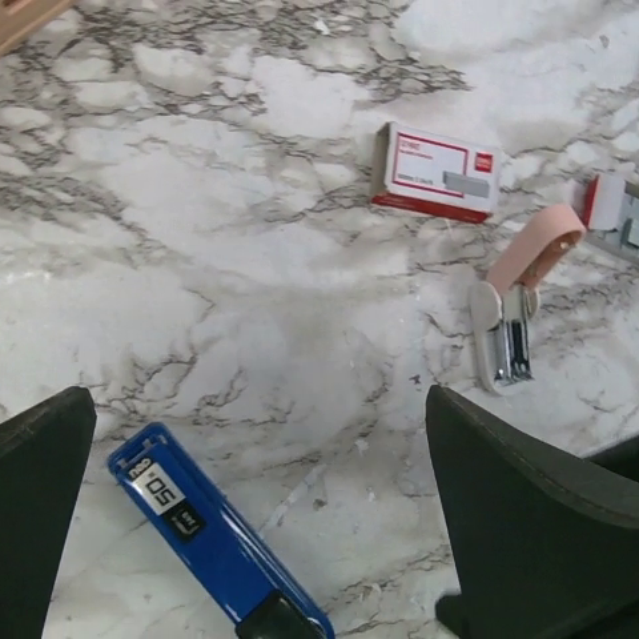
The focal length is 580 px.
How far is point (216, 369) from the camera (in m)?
0.29
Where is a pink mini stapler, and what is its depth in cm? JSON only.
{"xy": [502, 296], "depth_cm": 30.4}
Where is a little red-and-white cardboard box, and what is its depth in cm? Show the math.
Location: (435, 176)
Edges: (428, 213), (443, 136)
Apparent span = sqrt((443 - 428)^2 + (213 - 136)^2) = 78 px
Actual span: about 4.1 cm
Distance from the camera = focal length * actual span / apparent span = 580 * 4.1 / 78 = 30.5 cm
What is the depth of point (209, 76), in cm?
28.8
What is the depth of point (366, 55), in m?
0.31
